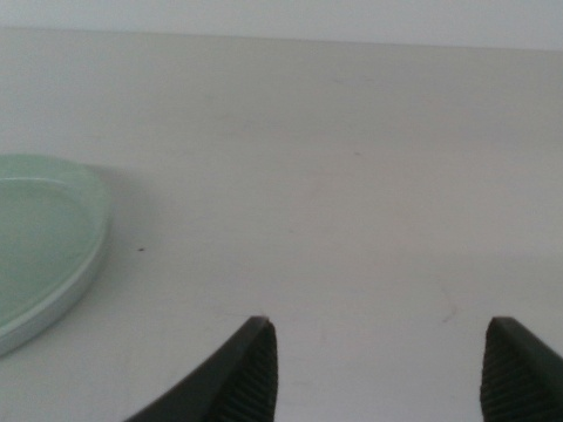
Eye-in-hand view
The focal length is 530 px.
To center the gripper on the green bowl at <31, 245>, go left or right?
left
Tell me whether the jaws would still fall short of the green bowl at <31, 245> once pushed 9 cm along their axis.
yes
